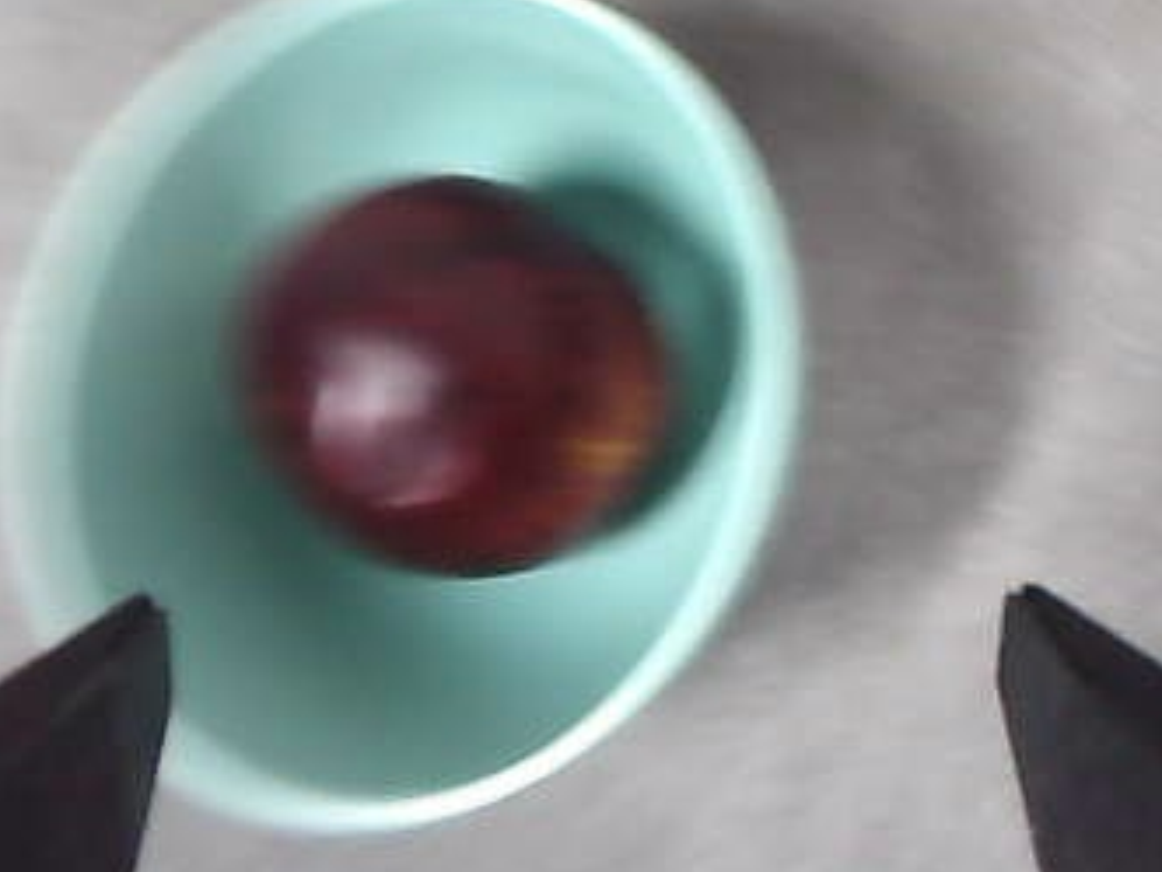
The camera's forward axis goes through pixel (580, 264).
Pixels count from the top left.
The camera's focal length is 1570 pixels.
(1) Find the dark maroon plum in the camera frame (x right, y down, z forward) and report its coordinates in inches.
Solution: (-0.7, 0.6, 8.6)
